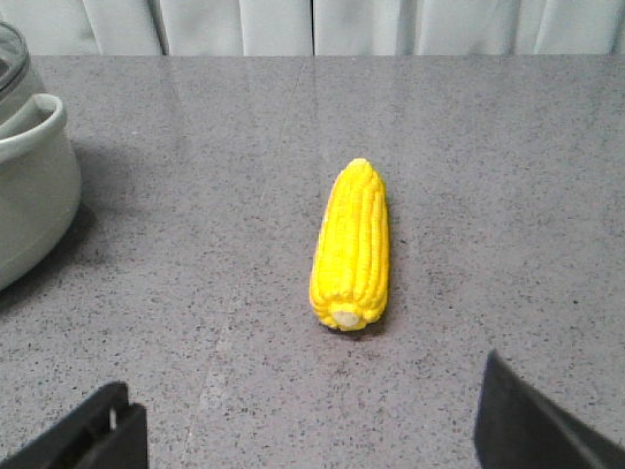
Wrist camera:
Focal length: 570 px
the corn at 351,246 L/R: right
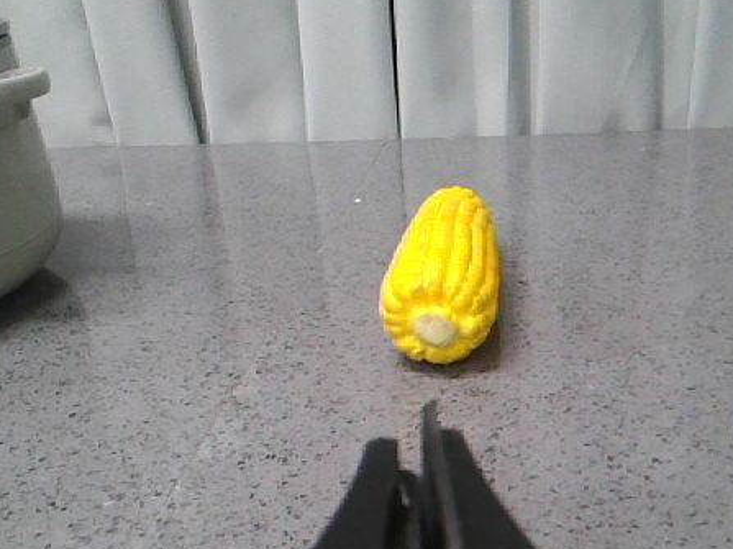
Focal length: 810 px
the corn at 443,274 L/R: right
